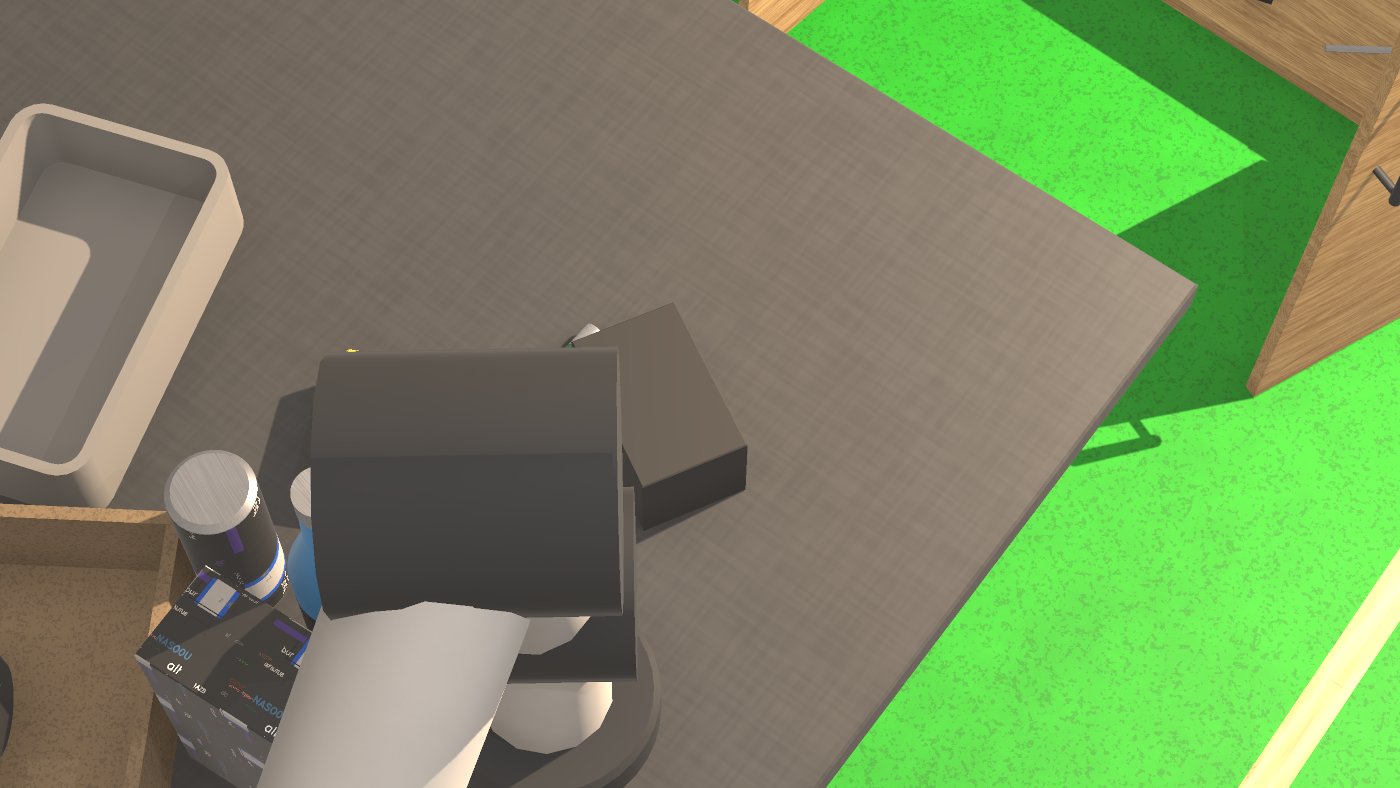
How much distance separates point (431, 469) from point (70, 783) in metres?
0.65

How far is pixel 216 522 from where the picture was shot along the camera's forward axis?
1380 mm

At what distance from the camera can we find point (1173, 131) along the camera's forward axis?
101.89 inches

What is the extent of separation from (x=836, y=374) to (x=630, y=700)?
270 millimetres

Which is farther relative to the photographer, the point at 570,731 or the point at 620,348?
the point at 620,348

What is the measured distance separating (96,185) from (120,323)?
109 millimetres

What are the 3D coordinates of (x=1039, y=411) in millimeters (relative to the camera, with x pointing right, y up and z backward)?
(217, -11, -1565)

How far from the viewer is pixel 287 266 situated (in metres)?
1.61

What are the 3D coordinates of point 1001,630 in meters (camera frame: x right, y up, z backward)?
(0.286, -0.225, -2.327)

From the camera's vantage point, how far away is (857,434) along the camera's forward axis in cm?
155.7

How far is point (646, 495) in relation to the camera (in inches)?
58.31

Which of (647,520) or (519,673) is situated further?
(647,520)

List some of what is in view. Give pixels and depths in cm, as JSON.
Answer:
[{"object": "bin", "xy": [97, 292], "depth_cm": 159.9}]

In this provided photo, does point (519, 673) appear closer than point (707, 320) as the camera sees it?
Yes

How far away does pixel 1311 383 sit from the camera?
2450 millimetres

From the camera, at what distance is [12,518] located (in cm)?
144.8

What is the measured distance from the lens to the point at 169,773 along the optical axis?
1444 mm

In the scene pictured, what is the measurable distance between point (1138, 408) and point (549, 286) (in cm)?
99.1
